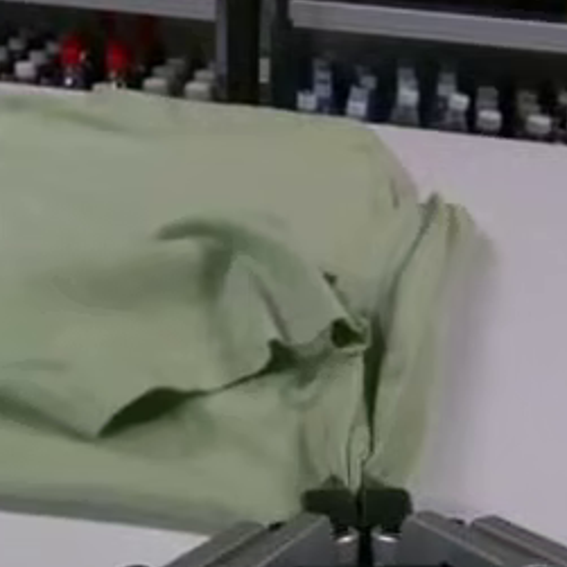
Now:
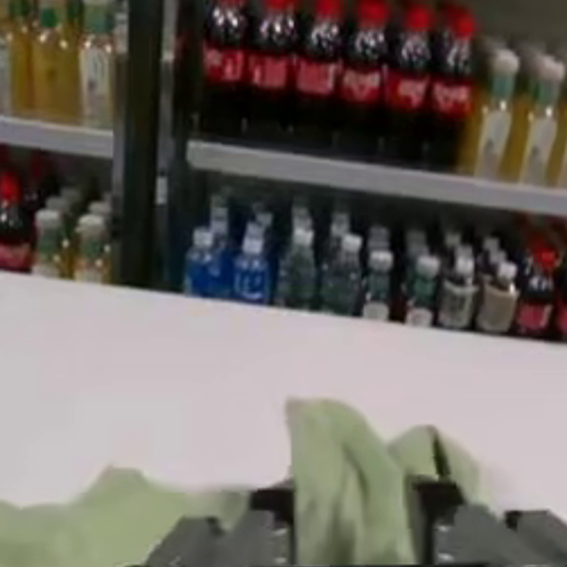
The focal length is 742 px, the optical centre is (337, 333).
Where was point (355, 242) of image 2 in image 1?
[462, 102]
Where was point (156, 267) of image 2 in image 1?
hidden
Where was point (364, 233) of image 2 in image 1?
[472, 93]
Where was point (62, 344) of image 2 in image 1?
[176, 153]
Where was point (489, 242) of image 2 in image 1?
out of view
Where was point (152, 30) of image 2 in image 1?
out of view
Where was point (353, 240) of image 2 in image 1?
[460, 100]
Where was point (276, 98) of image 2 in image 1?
out of view
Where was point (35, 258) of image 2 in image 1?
hidden
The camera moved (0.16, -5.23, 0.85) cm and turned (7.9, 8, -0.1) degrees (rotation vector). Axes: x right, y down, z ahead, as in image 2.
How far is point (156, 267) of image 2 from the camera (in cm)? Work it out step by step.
Match in image 1: hidden, so can't triangulate
Estimated depth ≈ 116.8 cm
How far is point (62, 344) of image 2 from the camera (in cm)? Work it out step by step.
Match in image 1: (176, 153)
Lens distortion: small
Without the rotation = (176, 153) rotated by (-7.9, -8, 0.1) degrees = (69, 253)
Parallax in y = 253 - 344 = -91 px
Pixels from centre = 253 - 333 = -80 px
Depth = (focal length · move down - pixels from centre · move ahead) / parallax = (742 · (-5.23) - (-80) · 0.85) / (-91) = (-3880.66 - (-68)) / (-91) = -3812.66 / (-91) = 41.9 cm
